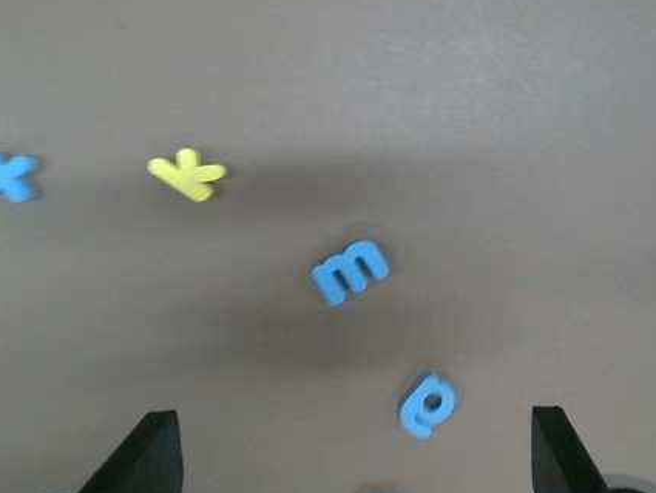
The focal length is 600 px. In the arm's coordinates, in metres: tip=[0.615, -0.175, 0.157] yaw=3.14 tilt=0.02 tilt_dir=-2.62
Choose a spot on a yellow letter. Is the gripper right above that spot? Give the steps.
Yellow letter: pixel (187, 172)
Going straight down, the gripper lands at: (366, 285)
Gap right in the picture ≈ -0.092 m
Gap up in the picture ≈ 0.063 m
Picture right, in the arm's axes = (cos(yaw), sin(yaw)) = (cos(3.14), sin(3.14)) = (-1.000, 0.002)
Picture up, in the arm's axes = (-sin(yaw), cos(yaw)) = (-0.002, -1.000)
Move = gap right × picture right + gap up × picture up = -0.092 × (-1.000, 0.002) + 0.063 × (-0.002, -1.000) = (0.092, -0.063) m
New position = tip + move = (0.615, -0.175) + (0.092, -0.063) = (0.707, -0.238) m
Distance to move = √(0.092² + (-0.063)²) = 0.112 m
Lined up (within 0.02 m)? 0.112 ≥ 0.02, so no
